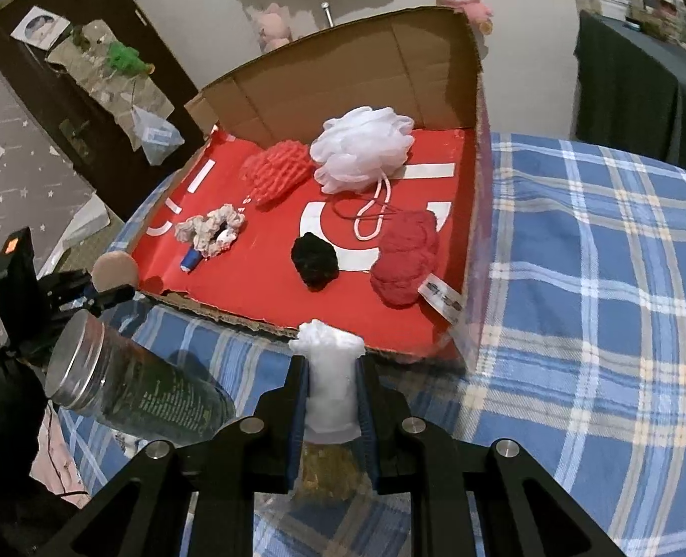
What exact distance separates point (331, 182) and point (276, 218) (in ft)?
0.242

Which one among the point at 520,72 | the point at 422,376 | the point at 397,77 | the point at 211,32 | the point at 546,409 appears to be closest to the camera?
the point at 546,409

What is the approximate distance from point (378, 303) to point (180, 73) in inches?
71.23

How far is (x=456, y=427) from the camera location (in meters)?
0.146

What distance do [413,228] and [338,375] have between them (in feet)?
0.378

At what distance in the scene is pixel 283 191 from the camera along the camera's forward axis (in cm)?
31.2

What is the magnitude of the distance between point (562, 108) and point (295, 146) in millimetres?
1192

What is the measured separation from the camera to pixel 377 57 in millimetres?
252

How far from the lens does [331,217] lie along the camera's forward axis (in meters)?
0.277

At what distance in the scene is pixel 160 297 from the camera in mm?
255

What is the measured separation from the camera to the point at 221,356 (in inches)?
9.06

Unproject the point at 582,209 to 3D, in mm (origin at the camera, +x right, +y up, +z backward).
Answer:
(190, 55, -186)

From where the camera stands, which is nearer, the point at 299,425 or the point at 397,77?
the point at 299,425

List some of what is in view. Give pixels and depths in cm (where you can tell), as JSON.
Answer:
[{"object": "red floor", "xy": [251, 278], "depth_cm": 27.0}, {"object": "plaid table", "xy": [608, 278]}, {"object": "white cotton wad", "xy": [332, 378], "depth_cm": 11.3}]

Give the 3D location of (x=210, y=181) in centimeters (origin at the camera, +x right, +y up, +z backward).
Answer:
(-17.8, 13.2, -37.7)

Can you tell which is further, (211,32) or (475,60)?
(211,32)

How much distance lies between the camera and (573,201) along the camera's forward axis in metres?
0.193

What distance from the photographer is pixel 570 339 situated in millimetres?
144
